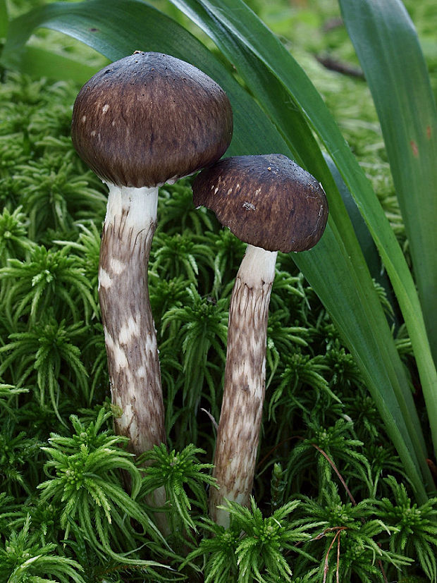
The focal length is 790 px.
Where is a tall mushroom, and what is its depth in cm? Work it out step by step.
Position in the image: (133, 164)
Endpoints: (130, 449), (153, 54)
Size in the image = √((153 − 130)² + (449 − 54)²) = 396 px
Physical size ≈ 9.6 cm
Distance from the camera = focal length × physical size ÷ size in the image = 790 × 9.6 ÷ 396 = 19.2 cm
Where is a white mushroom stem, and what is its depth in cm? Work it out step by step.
Position in the image: (243, 382)
Endpoints: (226, 526), (258, 249)
Size in the image = √((258 − 226)² + (526 − 249)²) = 279 px
Physical size ≈ 7.5 cm
Distance from the camera = focal length × physical size ÷ size in the image = 790 × 7.5 ÷ 279 = 21.2 cm
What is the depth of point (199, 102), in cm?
18.8
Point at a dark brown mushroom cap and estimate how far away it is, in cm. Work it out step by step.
Position in the image: (150, 120)
Endpoints: (71, 127), (230, 113)
Size in the image = √((230 − 71)² + (127 − 113)²) = 160 px
Physical size ≈ 3.8 cm
Distance from the camera = focal length × physical size ÷ size in the image = 790 × 3.8 ÷ 160 = 18.8 cm
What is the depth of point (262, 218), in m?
0.191
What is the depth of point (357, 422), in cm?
24.5
